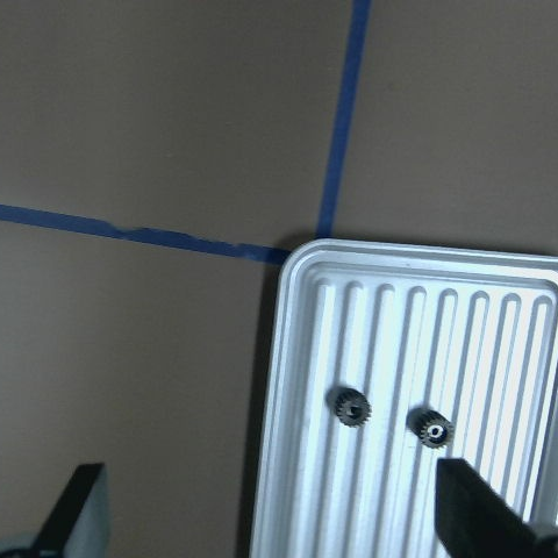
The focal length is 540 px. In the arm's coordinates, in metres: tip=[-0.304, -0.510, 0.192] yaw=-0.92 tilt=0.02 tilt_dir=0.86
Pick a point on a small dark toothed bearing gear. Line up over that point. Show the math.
Small dark toothed bearing gear: pixel (350, 406)
Spot straight below the gripper: (249, 347)
Error right in the picture ≈ 0.064 m
Error up in the picture ≈ -0.037 m
Picture right, in the arm's axes = (cos(yaw), sin(yaw)) = (cos(-0.92), sin(-0.92)) = (0.606, -0.796)
Picture up, in the arm's axes = (-sin(yaw), cos(yaw)) = (0.796, 0.606)
Move = error right × picture right + error up × picture up = 0.064 × (0.606, -0.796) + (-0.037) × (0.796, 0.606) = (0.009, -0.073) m
Target = tip + move = (-0.304, -0.510) + (0.009, -0.073) = (-0.295, -0.583) m
Distance to move = √(0.009² + (-0.073)²) = 0.074 m
Lined up to begin with (within 0.02 m)? 0.074 ≥ 0.02, so no
